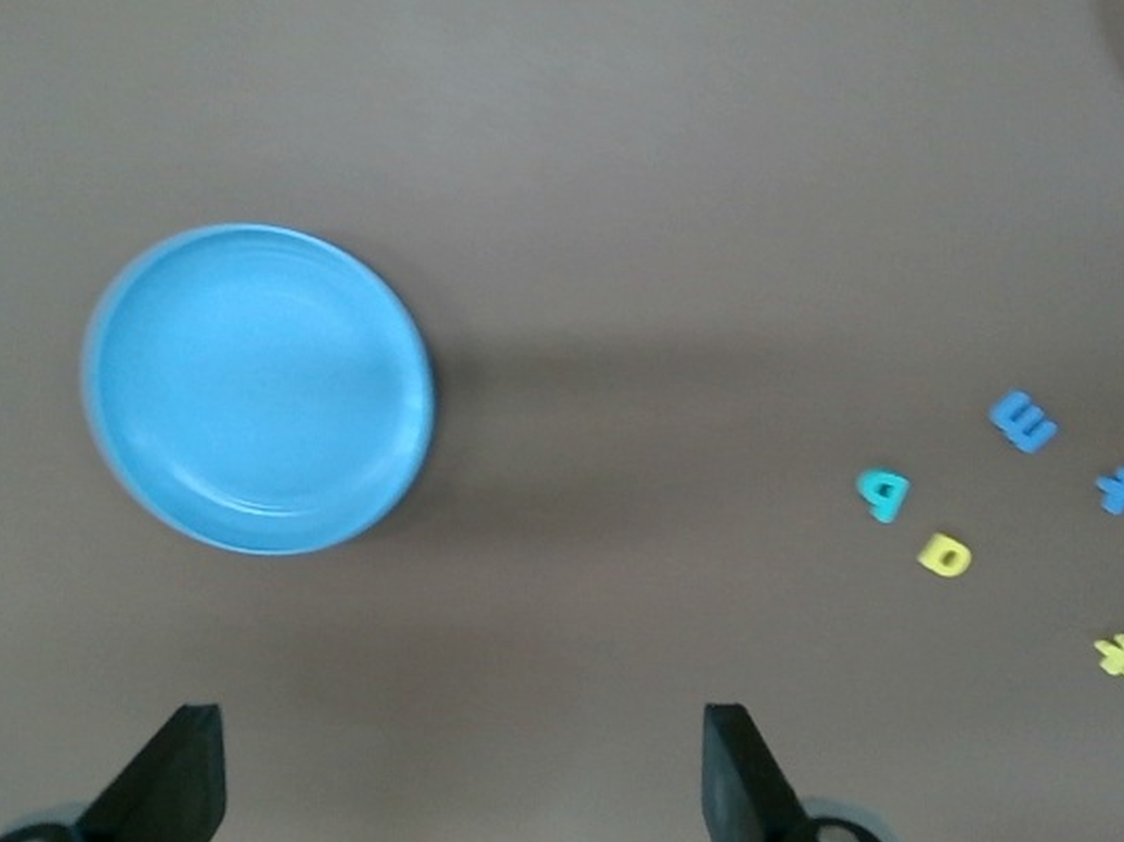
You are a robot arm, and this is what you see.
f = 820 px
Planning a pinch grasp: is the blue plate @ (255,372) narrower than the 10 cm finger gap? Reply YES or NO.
NO.
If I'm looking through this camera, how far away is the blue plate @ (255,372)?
0.485 m.
